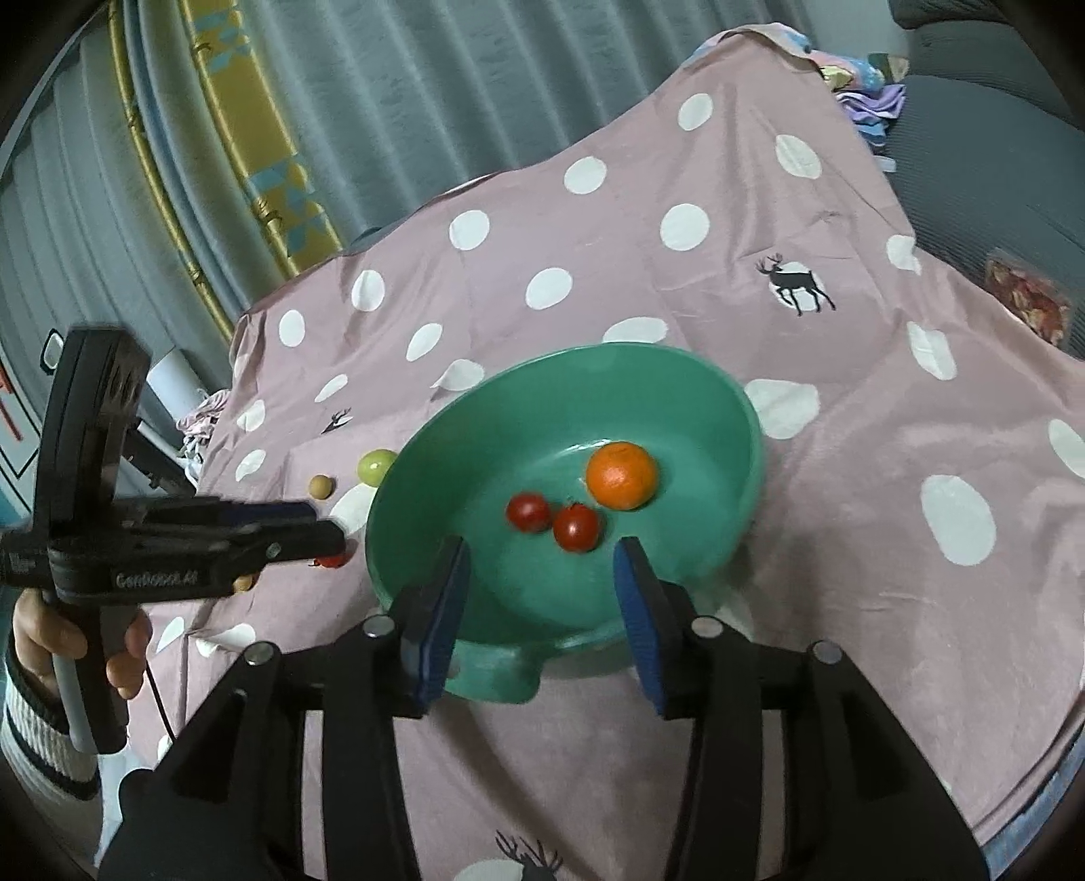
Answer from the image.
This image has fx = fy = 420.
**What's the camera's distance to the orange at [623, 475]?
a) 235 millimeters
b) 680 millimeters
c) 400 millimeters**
a) 235 millimeters

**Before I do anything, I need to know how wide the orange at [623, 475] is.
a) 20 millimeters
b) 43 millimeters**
b) 43 millimeters

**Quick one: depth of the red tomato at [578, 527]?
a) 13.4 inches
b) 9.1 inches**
b) 9.1 inches

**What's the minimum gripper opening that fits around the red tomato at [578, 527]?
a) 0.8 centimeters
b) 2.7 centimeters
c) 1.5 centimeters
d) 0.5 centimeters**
b) 2.7 centimeters

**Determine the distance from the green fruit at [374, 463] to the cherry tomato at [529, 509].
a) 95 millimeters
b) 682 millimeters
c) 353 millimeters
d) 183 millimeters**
d) 183 millimeters

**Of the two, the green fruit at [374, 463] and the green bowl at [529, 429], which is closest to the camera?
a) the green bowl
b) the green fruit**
a) the green bowl

